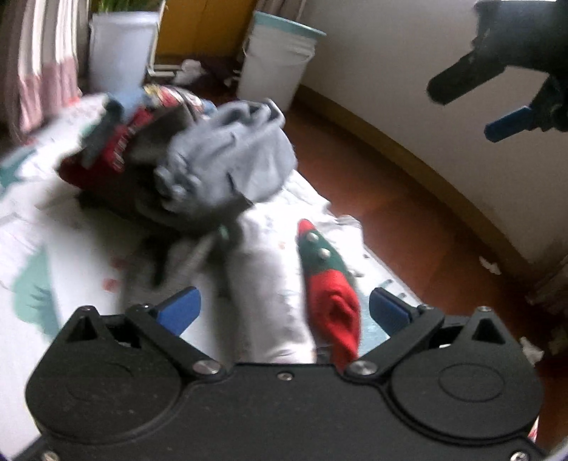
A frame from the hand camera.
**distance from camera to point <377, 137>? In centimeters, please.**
119.7

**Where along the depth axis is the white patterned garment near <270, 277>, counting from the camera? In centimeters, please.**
32.1

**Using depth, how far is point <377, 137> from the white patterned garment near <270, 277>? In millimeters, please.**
1120

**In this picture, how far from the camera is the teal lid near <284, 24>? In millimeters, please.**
864

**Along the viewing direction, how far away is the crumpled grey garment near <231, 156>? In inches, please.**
14.0

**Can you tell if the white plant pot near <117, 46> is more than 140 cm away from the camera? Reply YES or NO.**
NO.

